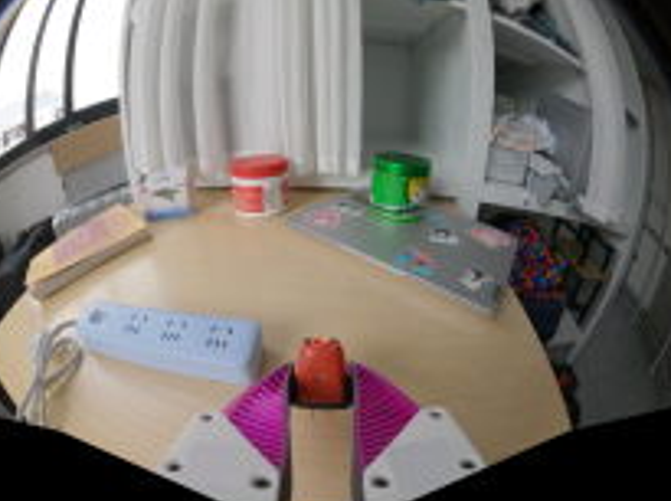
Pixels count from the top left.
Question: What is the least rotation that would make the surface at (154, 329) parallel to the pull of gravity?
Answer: 88°.

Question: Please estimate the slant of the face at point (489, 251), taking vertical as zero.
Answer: 89°.

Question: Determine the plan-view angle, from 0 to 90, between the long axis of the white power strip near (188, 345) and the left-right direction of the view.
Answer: 1°.

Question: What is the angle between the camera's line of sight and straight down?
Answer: 59°.

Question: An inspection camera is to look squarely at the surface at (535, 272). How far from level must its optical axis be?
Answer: 60°.

